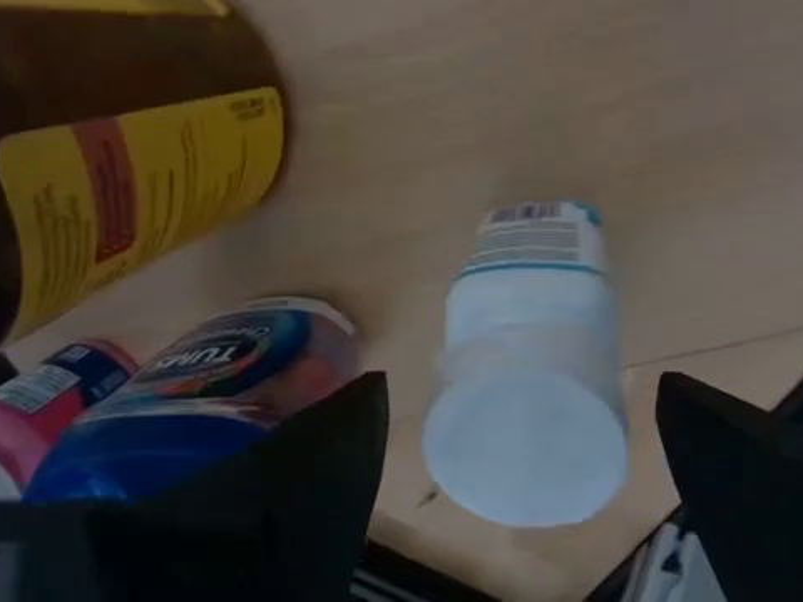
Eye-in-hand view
**Question:** Depth of the upright white-capped bottle from the viewer in inches? A rough figure will do. Return JSON.
**Answer:** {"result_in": 4}

